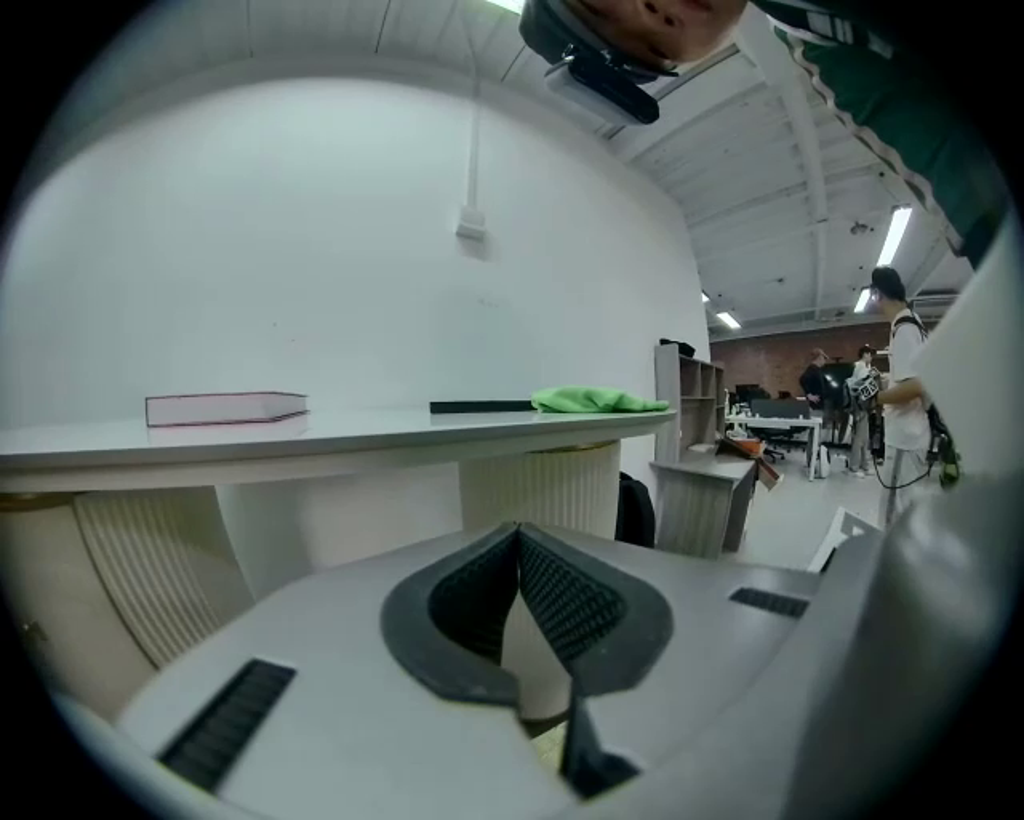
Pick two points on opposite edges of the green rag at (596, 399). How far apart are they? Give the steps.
Actual span ≈ 14.0 cm
Endpoints: (532, 399), (645, 399)
Span in the image = 645 - 532 = 113 px
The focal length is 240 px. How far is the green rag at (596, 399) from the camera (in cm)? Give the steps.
Distance = focal length × actual span / span in the image = 240 × 14.0 / 113 = 29.7 cm
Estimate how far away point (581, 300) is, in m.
0.849
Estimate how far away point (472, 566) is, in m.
0.073
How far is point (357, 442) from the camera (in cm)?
11.8
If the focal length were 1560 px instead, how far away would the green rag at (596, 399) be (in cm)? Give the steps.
Distance = focal length × actual span / span in the image = 1560 × 14.0 / 113 = 193.3 cm
